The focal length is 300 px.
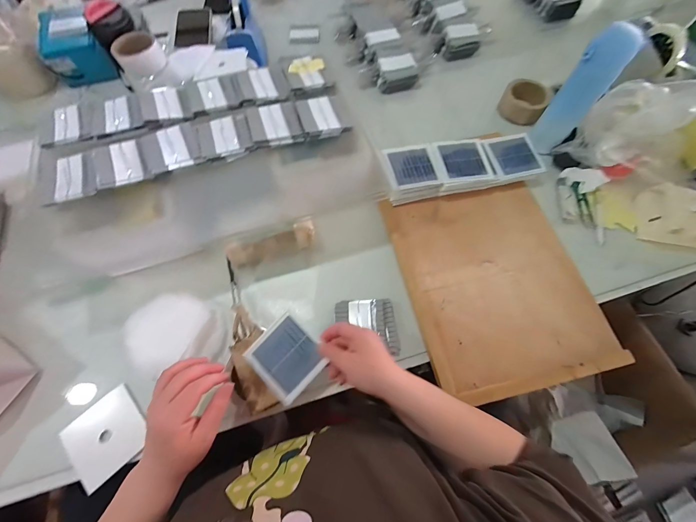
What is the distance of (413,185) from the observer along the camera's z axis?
1.790 feet

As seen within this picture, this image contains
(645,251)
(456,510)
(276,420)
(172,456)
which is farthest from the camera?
(276,420)

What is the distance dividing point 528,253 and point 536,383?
225mm

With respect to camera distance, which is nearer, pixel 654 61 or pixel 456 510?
pixel 456 510

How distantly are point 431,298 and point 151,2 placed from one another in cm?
112.8

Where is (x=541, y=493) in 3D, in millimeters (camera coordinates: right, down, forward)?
(158, 190, 242)

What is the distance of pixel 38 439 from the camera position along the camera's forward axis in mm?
427

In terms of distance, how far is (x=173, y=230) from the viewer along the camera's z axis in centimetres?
44.7

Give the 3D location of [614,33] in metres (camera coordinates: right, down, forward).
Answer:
(0.415, -0.354, 0.462)

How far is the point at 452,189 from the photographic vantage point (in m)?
0.559

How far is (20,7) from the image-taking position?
683 millimetres

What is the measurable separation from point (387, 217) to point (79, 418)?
57.9 centimetres

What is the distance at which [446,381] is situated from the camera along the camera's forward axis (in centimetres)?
43.7

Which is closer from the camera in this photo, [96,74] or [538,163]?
[538,163]

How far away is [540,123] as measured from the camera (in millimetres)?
604

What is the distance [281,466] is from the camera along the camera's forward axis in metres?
0.313

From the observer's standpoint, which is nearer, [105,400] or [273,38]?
[105,400]

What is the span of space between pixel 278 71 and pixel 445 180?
14.60 inches

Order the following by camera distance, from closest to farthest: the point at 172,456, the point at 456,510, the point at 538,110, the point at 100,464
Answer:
the point at 456,510, the point at 172,456, the point at 100,464, the point at 538,110

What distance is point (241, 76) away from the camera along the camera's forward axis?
54.7 centimetres

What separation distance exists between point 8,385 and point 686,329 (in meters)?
2.192

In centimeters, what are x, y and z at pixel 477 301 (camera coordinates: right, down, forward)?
(21.9, 6.8, 50.4)

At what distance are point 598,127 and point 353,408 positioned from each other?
864 mm
